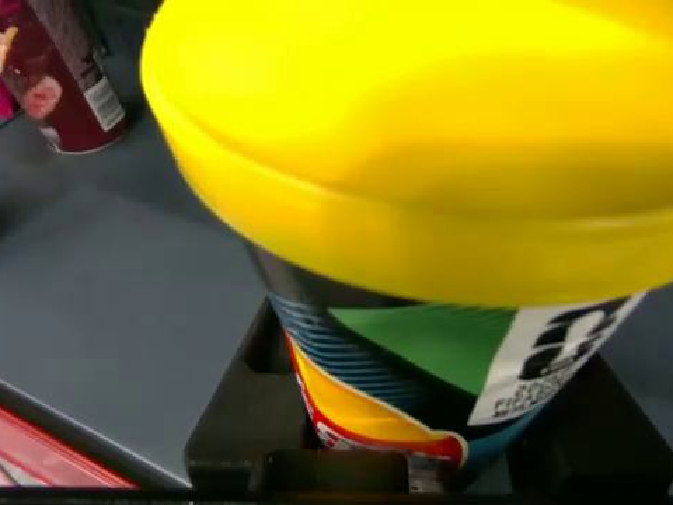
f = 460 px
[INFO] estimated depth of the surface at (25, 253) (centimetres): 31.1
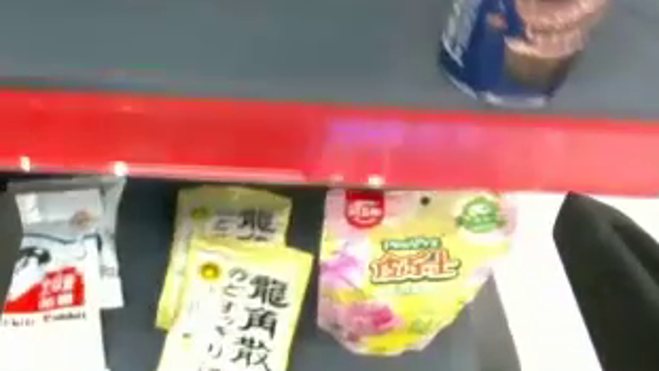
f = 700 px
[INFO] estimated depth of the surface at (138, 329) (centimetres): 70.7
